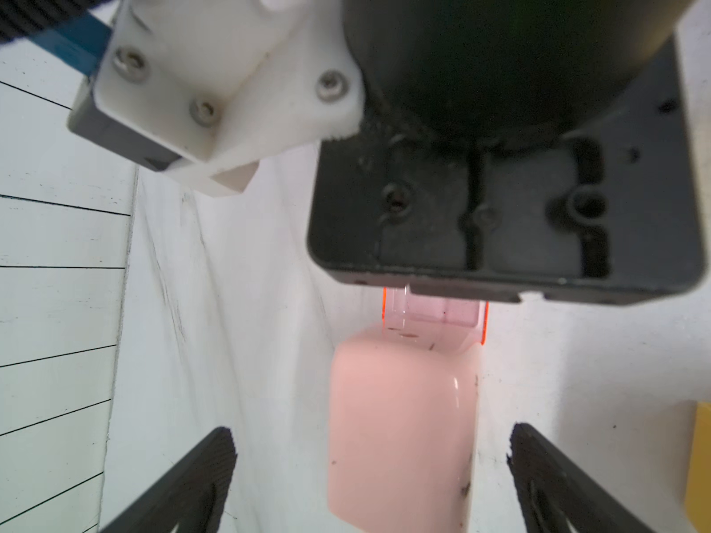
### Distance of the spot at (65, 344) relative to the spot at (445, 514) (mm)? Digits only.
339

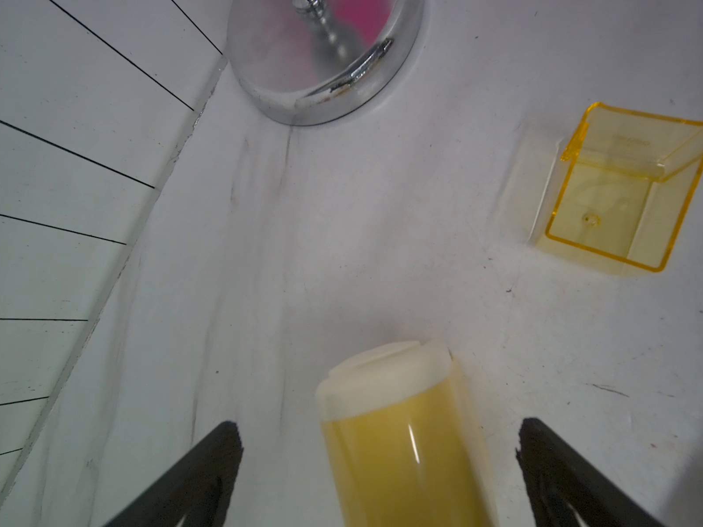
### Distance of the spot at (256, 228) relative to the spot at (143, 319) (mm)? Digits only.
115

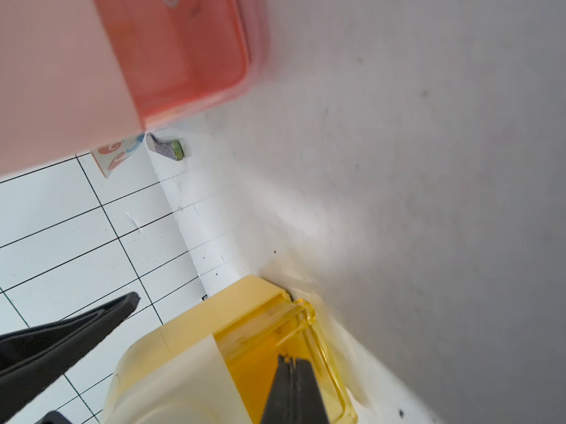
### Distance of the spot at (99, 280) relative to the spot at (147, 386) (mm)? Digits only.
528

